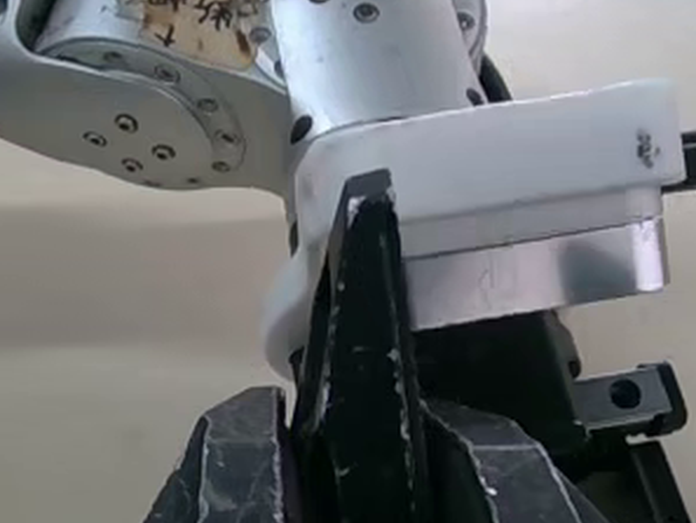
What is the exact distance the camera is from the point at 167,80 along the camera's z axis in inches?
8.00

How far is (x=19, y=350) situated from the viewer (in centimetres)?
25.2

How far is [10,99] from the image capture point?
0.212m

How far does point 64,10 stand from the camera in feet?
0.672

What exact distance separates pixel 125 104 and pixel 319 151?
103 mm

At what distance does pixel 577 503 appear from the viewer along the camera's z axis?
72mm

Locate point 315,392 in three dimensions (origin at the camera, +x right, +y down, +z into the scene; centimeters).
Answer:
(-0.3, 1.2, 8.1)

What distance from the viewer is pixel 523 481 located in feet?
0.244

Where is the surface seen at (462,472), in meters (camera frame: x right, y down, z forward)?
(0.010, 0.018, 0.078)

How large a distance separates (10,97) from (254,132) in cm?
5.8

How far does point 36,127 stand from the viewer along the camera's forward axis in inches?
8.56

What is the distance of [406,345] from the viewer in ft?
0.258

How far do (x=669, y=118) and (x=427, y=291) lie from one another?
3.4 cm

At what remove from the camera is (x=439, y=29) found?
0.617ft

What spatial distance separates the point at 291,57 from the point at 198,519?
13.8cm

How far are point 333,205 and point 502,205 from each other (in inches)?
0.80

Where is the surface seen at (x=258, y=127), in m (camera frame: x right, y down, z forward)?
(-0.020, -0.030, 0.208)
